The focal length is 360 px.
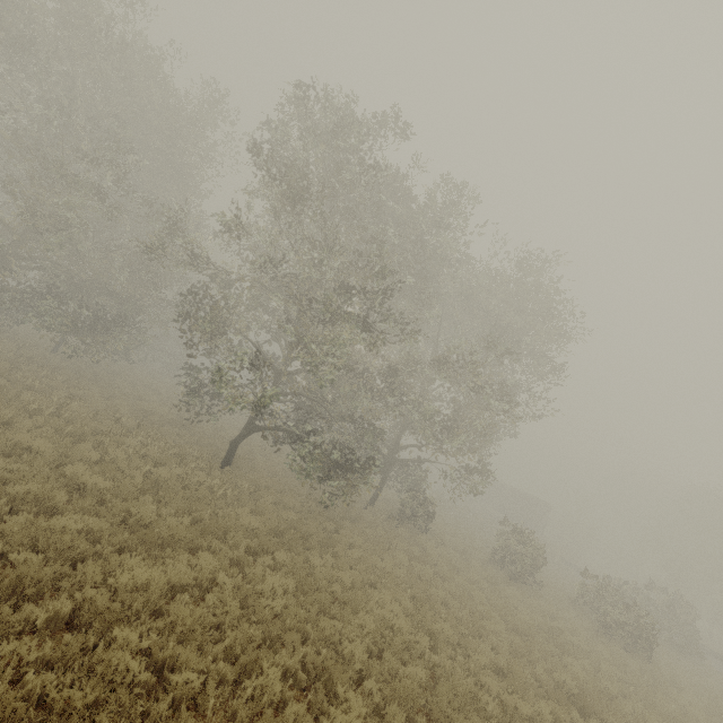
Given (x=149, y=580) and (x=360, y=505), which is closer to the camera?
(x=149, y=580)

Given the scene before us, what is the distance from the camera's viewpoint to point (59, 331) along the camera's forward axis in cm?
1884

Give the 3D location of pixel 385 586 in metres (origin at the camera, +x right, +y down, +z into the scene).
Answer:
(0.80, 7.46, 11.97)

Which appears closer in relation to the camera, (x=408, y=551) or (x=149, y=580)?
(x=149, y=580)

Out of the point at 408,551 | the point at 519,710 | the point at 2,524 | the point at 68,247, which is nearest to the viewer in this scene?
the point at 2,524

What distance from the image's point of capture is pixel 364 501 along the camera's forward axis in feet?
77.2

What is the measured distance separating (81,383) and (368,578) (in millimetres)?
16552

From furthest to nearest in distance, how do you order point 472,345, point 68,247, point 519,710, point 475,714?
point 68,247 > point 472,345 > point 519,710 > point 475,714

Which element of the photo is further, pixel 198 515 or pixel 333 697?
pixel 198 515

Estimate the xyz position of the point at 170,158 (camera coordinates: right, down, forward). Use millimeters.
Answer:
(-11388, -12060, 21500)

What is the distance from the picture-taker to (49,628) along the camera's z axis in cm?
545

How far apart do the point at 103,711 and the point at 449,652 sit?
814cm

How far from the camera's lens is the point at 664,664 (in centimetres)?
1748

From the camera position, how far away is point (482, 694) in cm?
839

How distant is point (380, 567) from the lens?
1298 centimetres

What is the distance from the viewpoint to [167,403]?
24641 mm

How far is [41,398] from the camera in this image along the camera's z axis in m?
13.1

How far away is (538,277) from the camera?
735 inches

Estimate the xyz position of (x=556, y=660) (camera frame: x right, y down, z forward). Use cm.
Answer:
(663, 1016, 1230)
